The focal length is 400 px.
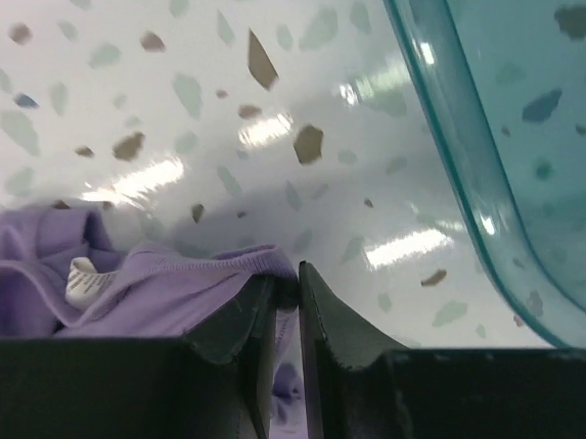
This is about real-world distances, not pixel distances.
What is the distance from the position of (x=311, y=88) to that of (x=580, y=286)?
0.17 meters

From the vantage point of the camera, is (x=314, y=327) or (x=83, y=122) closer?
(x=314, y=327)

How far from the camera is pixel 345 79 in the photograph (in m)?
0.19

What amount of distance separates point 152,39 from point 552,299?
0.792 feet

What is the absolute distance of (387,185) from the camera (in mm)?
201

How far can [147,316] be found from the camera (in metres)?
0.17

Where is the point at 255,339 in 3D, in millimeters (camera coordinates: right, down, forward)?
(-8, 24, 80)

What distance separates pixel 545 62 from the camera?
0.18m

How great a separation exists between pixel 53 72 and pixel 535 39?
22.9cm

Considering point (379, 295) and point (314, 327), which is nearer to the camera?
point (314, 327)

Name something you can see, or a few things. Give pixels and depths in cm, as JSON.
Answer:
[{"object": "lavender shirt", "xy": [161, 289], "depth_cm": 16.8}]

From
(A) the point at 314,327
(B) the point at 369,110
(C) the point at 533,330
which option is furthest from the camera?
(C) the point at 533,330

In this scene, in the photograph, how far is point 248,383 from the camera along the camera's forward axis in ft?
0.22

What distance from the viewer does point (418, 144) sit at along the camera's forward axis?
0.642 ft

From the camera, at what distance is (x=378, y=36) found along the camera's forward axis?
0.18 metres

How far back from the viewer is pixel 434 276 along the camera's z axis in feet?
0.69

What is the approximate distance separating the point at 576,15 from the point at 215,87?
166mm

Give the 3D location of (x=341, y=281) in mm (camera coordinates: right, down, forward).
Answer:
(26, 33, 215)
